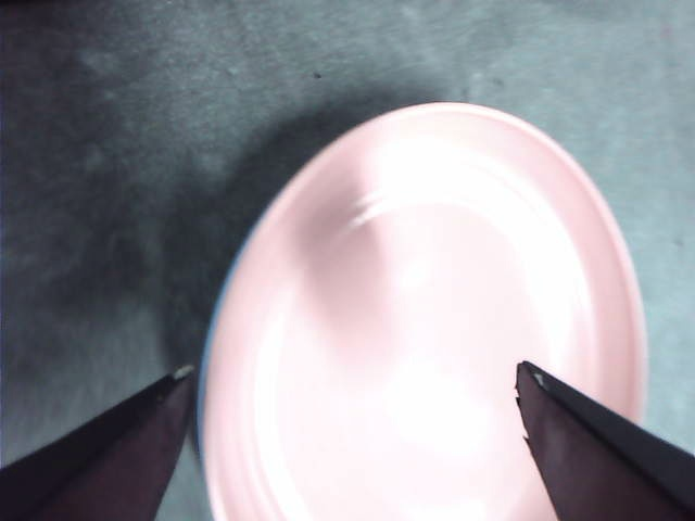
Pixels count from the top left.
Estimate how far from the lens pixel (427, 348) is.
200 millimetres

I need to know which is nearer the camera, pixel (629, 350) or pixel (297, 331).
pixel (297, 331)

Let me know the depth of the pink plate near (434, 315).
202 millimetres

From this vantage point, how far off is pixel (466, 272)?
211 millimetres

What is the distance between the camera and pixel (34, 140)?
146 millimetres

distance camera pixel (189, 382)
121 millimetres

